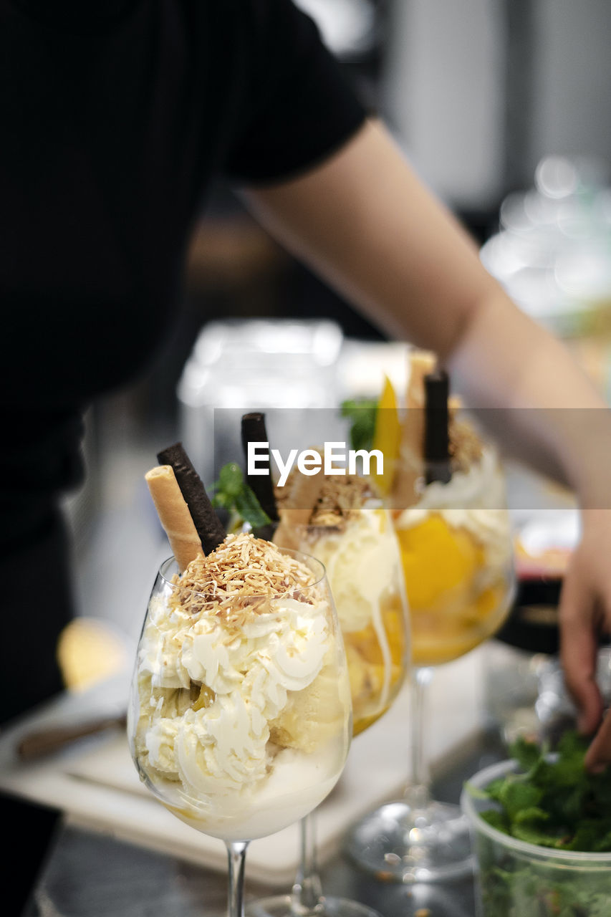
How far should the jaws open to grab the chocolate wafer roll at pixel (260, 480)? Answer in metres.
Looks like 0.010 m.
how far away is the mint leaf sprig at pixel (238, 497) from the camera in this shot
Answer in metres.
Around 0.603 m.
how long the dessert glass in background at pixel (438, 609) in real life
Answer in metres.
I make the dessert glass in background at pixel (438, 609) about 0.245 m.
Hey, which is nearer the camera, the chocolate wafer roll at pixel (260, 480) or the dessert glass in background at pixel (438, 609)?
It's the chocolate wafer roll.
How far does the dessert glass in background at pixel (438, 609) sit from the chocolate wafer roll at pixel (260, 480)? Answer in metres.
I get 0.146 m.
